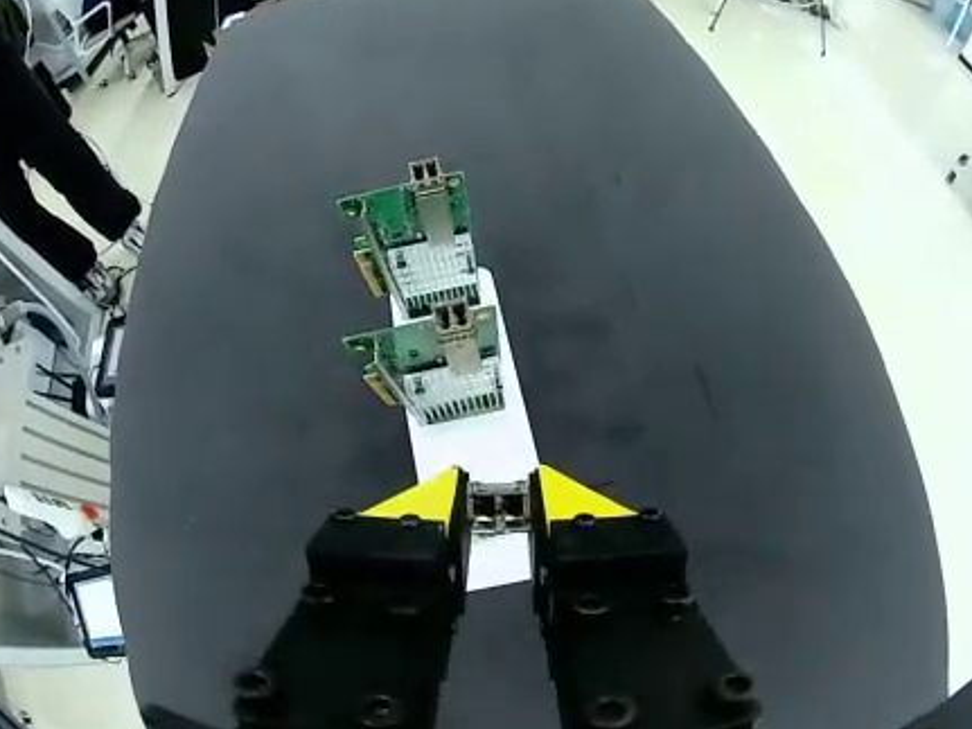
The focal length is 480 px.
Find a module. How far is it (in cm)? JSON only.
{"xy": [413, 253], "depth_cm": 26.6}
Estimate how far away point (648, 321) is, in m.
0.348
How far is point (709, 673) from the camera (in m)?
0.058
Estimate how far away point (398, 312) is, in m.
0.350
